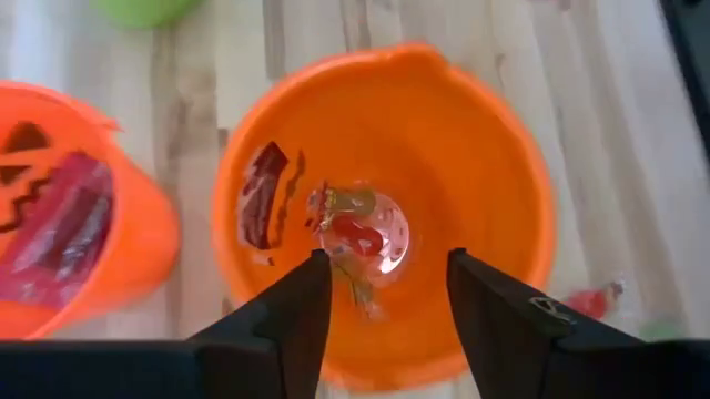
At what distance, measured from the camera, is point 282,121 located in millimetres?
195

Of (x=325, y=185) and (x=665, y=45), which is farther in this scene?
(x=665, y=45)

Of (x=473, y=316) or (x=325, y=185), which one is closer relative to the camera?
(x=473, y=316)

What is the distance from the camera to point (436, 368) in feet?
0.529

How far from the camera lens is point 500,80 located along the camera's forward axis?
0.340 meters

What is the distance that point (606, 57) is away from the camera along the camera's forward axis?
13.91 inches

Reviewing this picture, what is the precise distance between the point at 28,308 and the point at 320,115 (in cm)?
23.2

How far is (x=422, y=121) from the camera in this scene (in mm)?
226

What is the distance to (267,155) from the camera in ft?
0.651

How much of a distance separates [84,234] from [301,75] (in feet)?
0.711

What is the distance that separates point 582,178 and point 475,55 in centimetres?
15.2

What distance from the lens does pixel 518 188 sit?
192mm

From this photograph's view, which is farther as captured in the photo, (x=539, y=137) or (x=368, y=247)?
(x=539, y=137)

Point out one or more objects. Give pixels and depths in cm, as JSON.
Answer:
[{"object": "upright orange bucket", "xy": [488, 166], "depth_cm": 21.0}]

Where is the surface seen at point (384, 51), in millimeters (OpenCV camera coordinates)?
(14, -79, 188)

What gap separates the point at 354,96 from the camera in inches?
8.32

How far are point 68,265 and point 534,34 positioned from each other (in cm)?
45.1

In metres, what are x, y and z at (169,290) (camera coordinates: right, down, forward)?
(-0.151, 0.070, 0.285)
